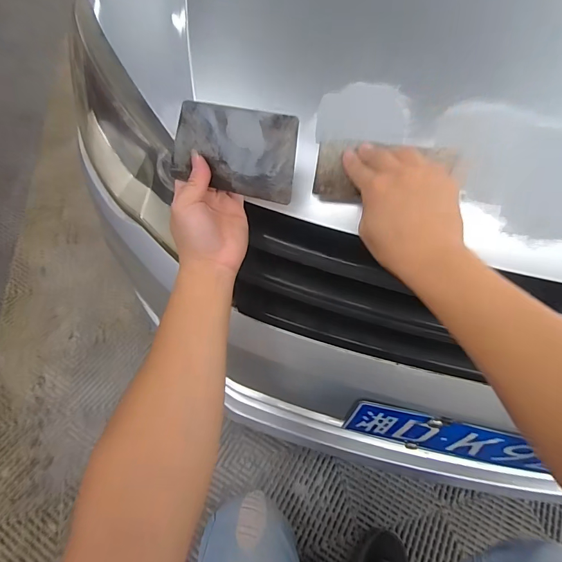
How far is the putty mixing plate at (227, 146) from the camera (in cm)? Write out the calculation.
Edge pixels: (173, 142), (295, 161)
Real size ≈ 11.0 cm
Size in the image = sqrt((295 - 173)^2 + (161 - 142)^2) = 123 px
Focal length ≈ 380 px
Distance = focal length * real size / size in the image = 380 * 11.0 / 123 = 34.0 cm
